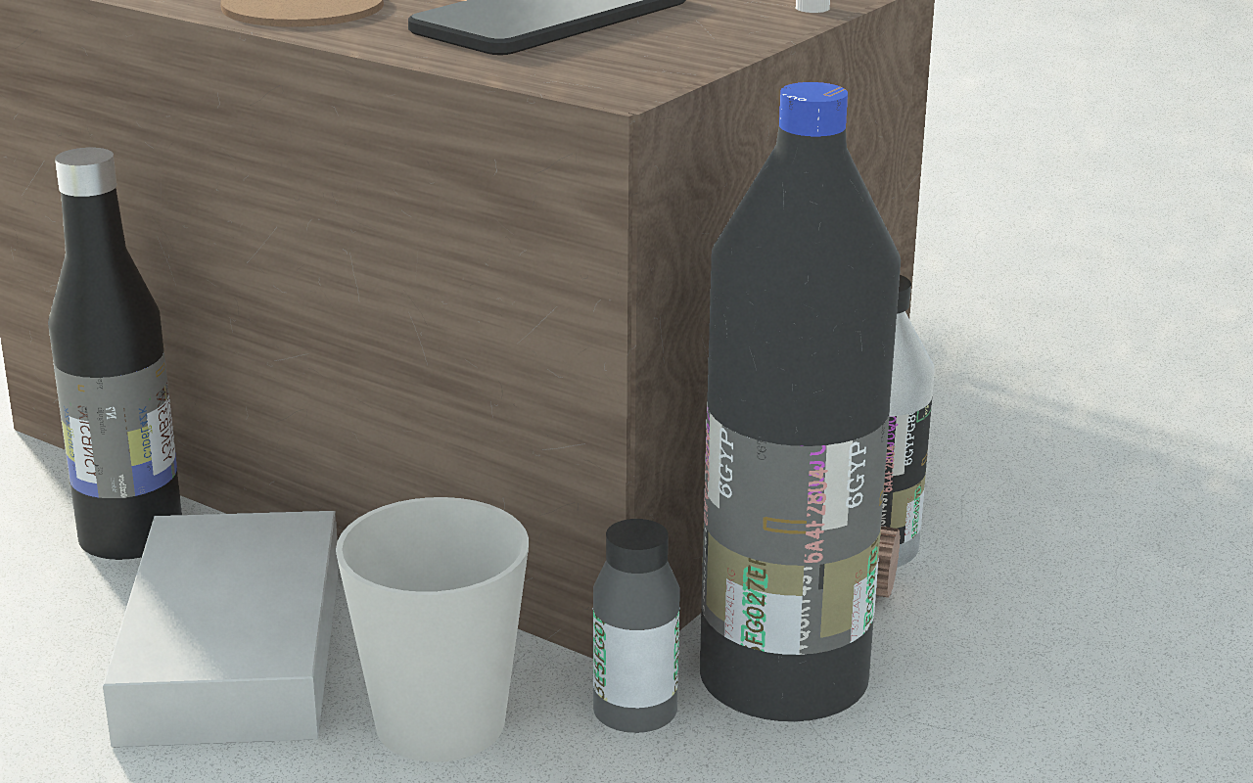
Operator: the camera and the bottle near <797, 425> more than 40 cm apart? Return a boolean.
Robot: true
Operator: Estimate, in the real 3D scene, the distance from the bottle near <797, 425> to the cup near <436, 636>. I need it in centimetres.
Robot: ~19.2 cm
Operator: So how far is point <1058, 554> from the box near <225, 631>? I need it in centimetres.
Robot: ~47.4 cm
Operator: Depth of point <255, 318> minus depth of the cup near <436, 636>? I need it in centimetres.
Robot: ~17.9 cm
Operator: Give me the depth of the box near <225, 631>. I need it in centimetres.
Robot: ~94.7 cm
Operator: Work out how far point <197, 191> is from the camera's viewpoint. I need it in centimetres.
Robot: ~103.9 cm
Operator: Distance from camera to point <1058, 554>: does it exceed 230 cm? Return a boolean.
Robot: false
Operator: camera to point <319, 239> distance pls
I need it in centimetres.
Robot: ~99.7 cm
